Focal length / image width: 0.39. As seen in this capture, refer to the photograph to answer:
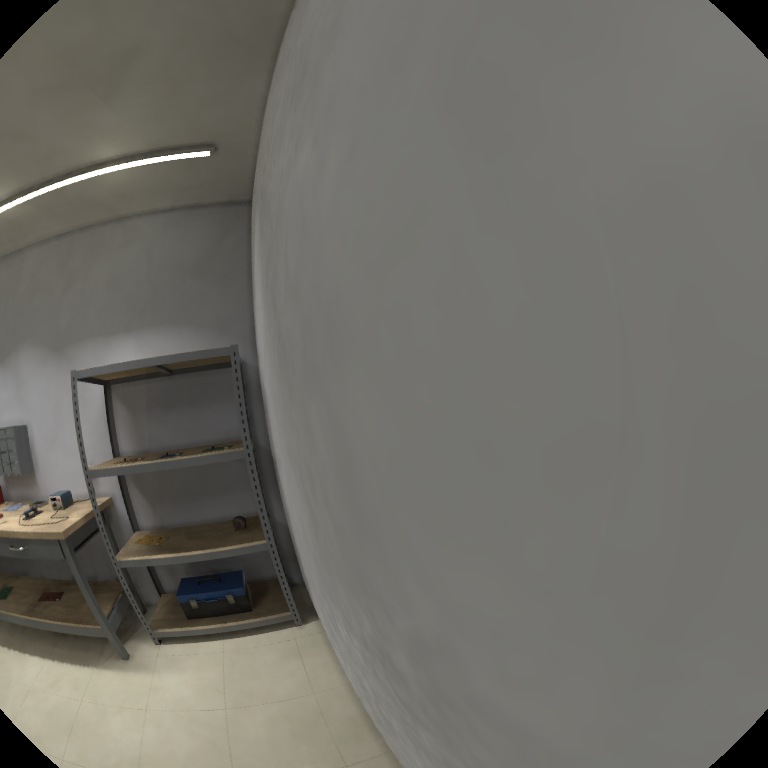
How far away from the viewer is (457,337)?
0.09m

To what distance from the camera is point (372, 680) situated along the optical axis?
0.34 metres

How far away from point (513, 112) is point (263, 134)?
1.42 meters

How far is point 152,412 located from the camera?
138.1cm

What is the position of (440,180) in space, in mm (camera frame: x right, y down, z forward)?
(18, -66, 82)

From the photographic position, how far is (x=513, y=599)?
0.244ft

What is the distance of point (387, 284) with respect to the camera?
126 millimetres

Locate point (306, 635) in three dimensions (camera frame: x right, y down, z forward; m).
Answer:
(-0.400, 1.297, 1.149)

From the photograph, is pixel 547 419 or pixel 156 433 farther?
pixel 156 433

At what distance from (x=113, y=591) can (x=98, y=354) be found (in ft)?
4.70

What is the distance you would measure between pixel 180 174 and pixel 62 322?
1.19 metres

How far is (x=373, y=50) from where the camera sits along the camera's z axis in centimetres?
9.7

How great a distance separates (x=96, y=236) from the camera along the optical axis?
1.20 meters

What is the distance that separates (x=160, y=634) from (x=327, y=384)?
1.87 m

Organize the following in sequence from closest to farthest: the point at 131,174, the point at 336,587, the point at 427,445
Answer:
the point at 427,445
the point at 336,587
the point at 131,174

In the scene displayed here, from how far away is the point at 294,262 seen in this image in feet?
1.04

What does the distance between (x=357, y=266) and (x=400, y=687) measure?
38.4cm

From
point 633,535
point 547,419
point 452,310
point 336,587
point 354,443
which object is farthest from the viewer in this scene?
point 336,587

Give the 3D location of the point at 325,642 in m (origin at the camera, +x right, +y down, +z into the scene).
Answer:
(-0.290, 1.280, 1.098)

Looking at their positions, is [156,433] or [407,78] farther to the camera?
[156,433]

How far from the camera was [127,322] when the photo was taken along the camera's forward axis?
132.9 centimetres

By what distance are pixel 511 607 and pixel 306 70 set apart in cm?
52.4

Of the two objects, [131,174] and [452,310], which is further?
[131,174]
